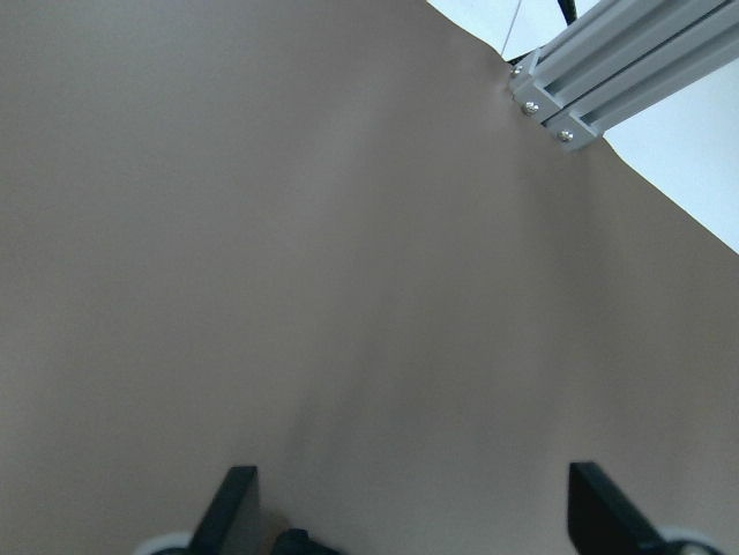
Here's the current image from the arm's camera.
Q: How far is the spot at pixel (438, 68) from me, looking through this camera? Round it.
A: 34cm.
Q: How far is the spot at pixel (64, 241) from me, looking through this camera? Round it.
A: 22cm.
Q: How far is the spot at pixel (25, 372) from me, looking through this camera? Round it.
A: 20cm.
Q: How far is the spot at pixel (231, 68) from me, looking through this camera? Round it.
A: 27cm.
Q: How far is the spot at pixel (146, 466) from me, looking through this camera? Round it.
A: 21cm.
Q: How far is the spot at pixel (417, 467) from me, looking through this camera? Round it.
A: 27cm.
